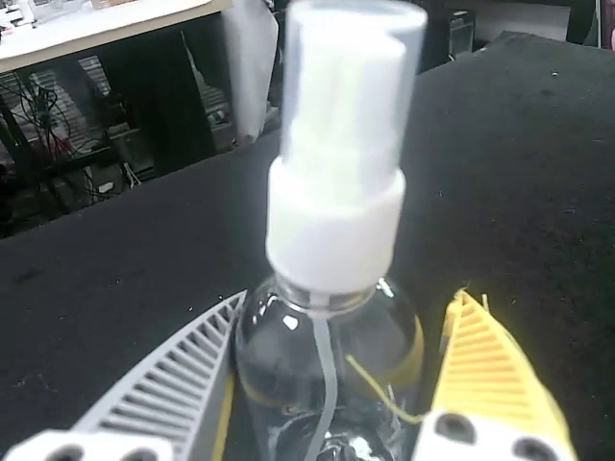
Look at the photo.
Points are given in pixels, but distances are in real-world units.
Operator: Please estimate how far the point at (462, 135) lies from the point at (258, 101).
Robot: 95.8 centimetres
Operator: Please estimate how far the point at (101, 150) lies from the point at (307, 306).
Robot: 119.3 centimetres
Operator: Please estimate how far the point at (258, 65) lies from the point at (96, 24).
Robot: 43.6 centimetres
Operator: If you measured from the camera, would the point at (96, 24) or the point at (462, 135) be closer?
Robot: The point at (462, 135)
Operator: Could you estimate how much farther the point at (101, 150) is from the camera than the point at (307, 306)?
Robot: 105.7 centimetres
Operator: Which is at a greater distance from the camera, the point at (576, 101) or the point at (258, 65)?
Robot: The point at (258, 65)
Operator: What depth does the camera see the point at (258, 101) at?
Robot: 121.6 centimetres
